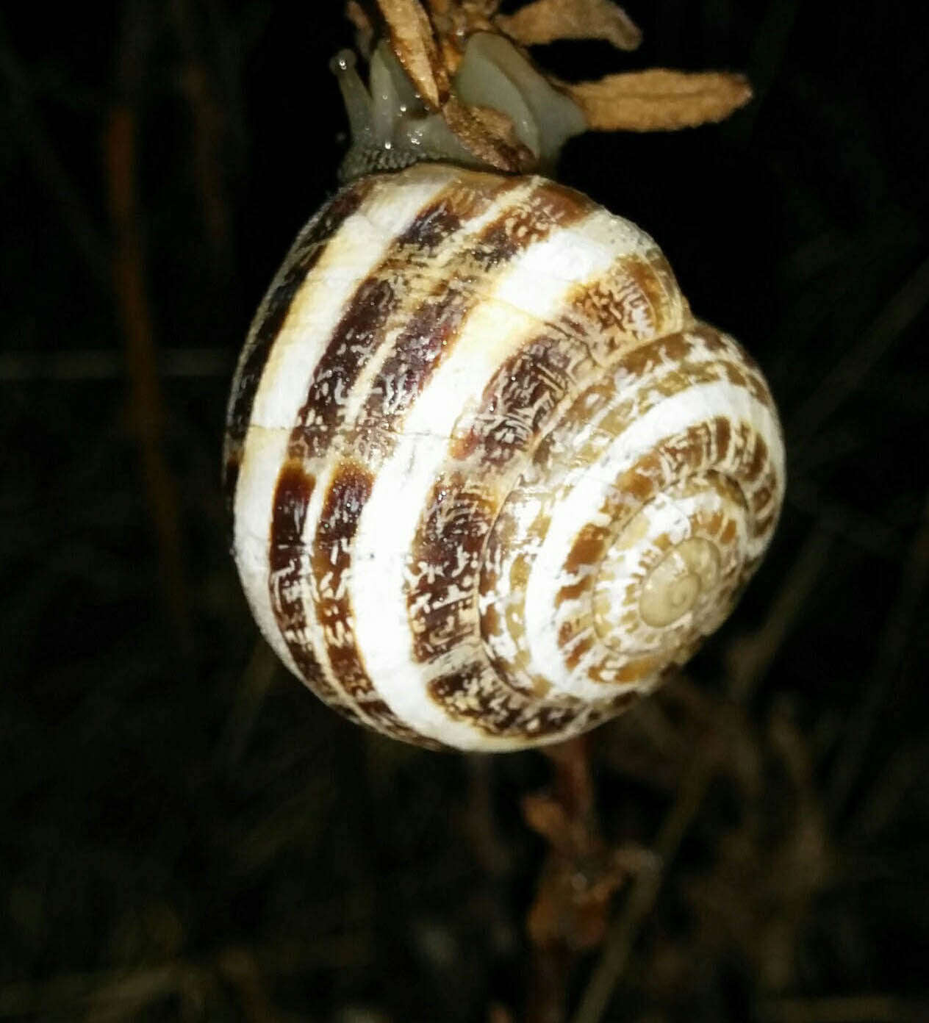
Check whether the distance from the camera to the dried brown leaf near (659, 98) is below 4.2 centimeters. Reply YES or NO. NO
Check whether the distance from the camera to the spiral shell near (491, 462) is below 9 centimeters. Reply YES or NO. YES
Check whether the distance from the camera to point (450, 314) is below 3.3 centimeters. Reply YES or NO. NO
Check whether the distance from the camera to point (326, 559) is below 10 centimeters. Reply YES or NO. YES
Check whether the distance from the camera to point (901, 521) is below 4.7 centimeters. Reply YES or NO. NO
Check whether the distance from the camera to point (674, 235) is below 20 centimeters. Reply YES or NO. YES
